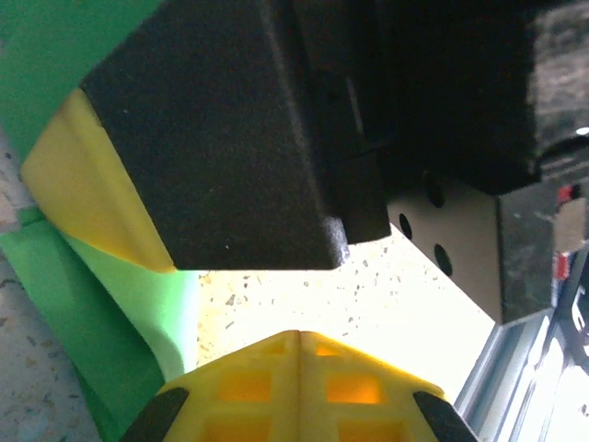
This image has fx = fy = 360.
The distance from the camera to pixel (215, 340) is 0.111m.
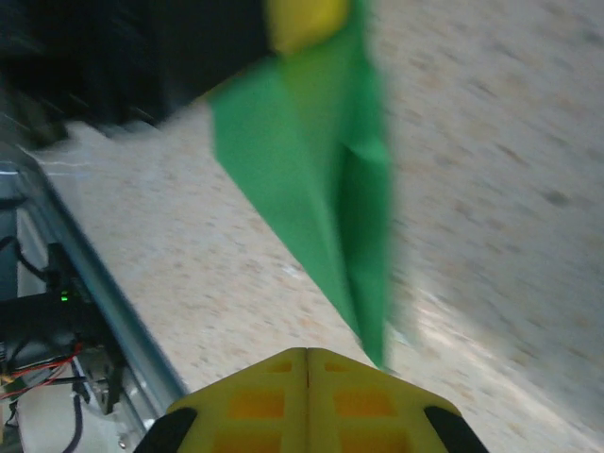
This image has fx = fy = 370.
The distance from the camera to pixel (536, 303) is 0.095m.
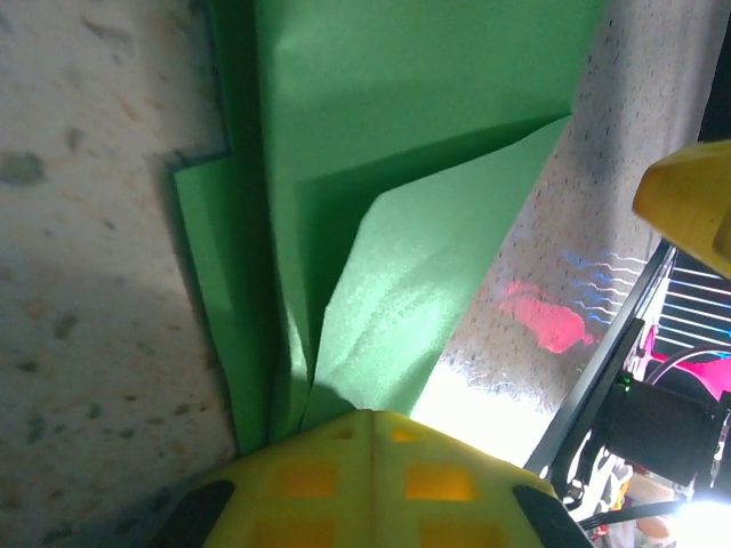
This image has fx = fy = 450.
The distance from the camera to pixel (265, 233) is 0.061m.
